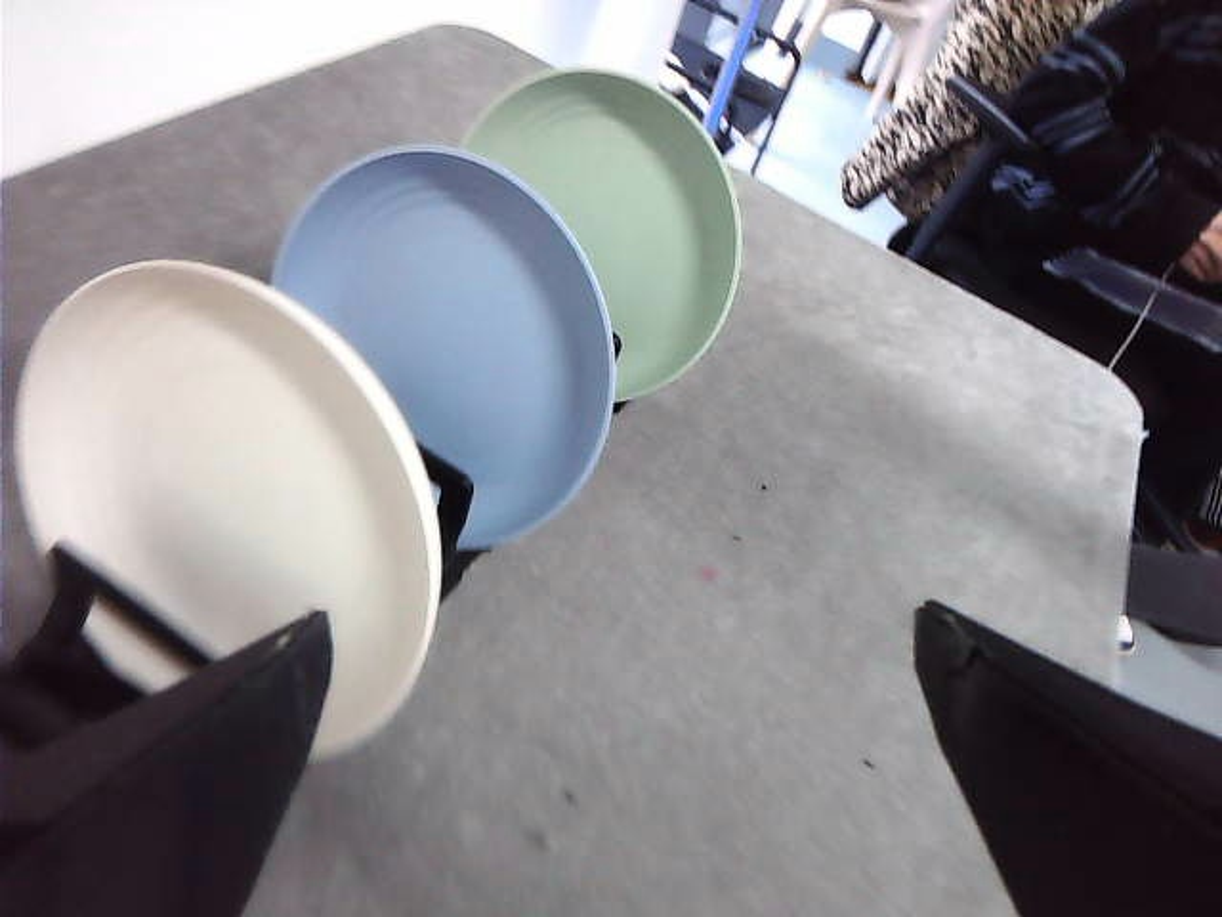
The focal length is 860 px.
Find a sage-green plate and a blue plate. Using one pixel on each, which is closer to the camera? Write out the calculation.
Sage-green plate: pixel (631, 170), depth ≈ 53.7 cm
Blue plate: pixel (455, 281), depth ≈ 44.3 cm
Compare the depths: 44.3 < 53.7
Closer to the camera: blue plate
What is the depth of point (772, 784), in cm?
44.2
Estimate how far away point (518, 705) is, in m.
0.436
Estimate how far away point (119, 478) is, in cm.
38.5
